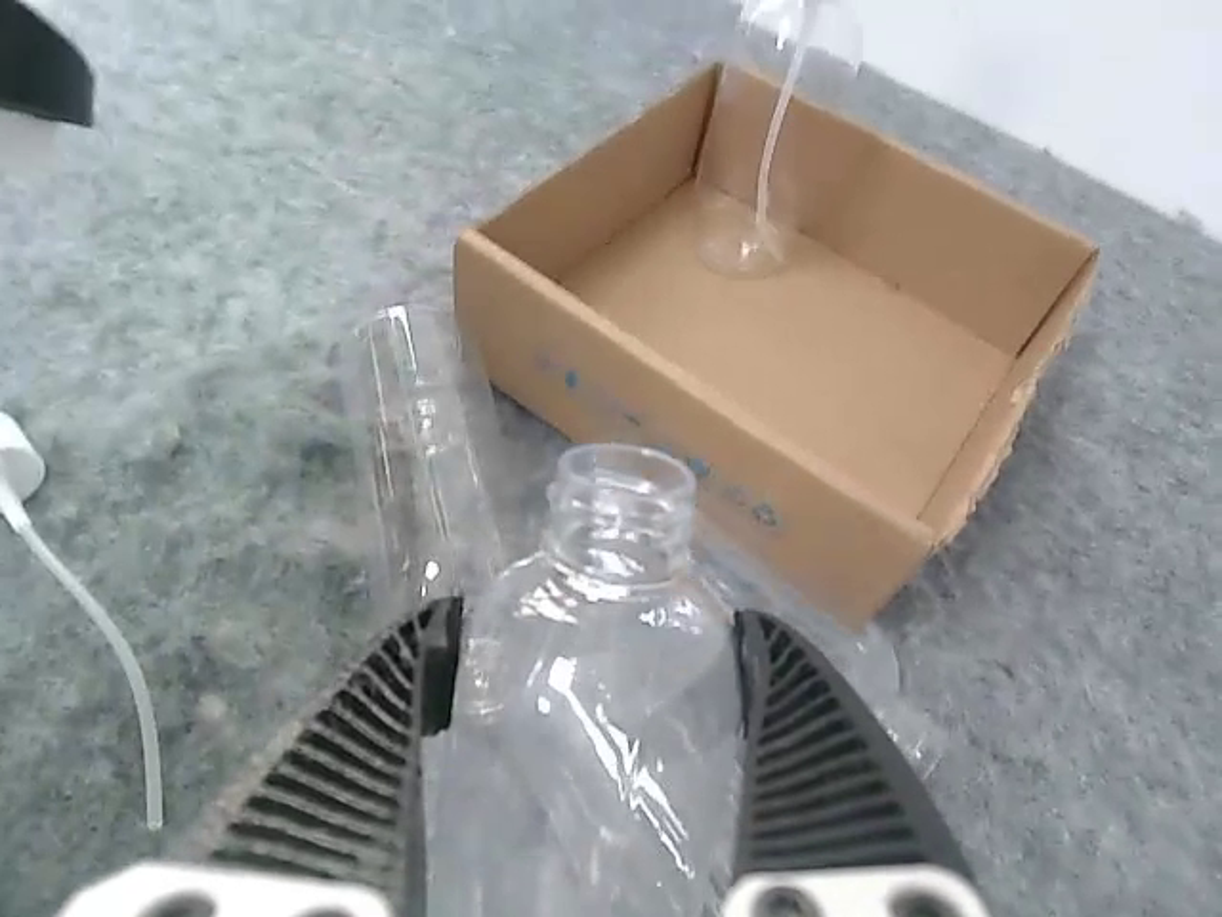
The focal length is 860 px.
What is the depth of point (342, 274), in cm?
35.8
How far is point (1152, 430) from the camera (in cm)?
38.1
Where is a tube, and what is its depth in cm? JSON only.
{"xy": [104, 625], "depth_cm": 24.2}
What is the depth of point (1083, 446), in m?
0.366
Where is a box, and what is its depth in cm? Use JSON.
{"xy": [659, 411], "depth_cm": 28.3}
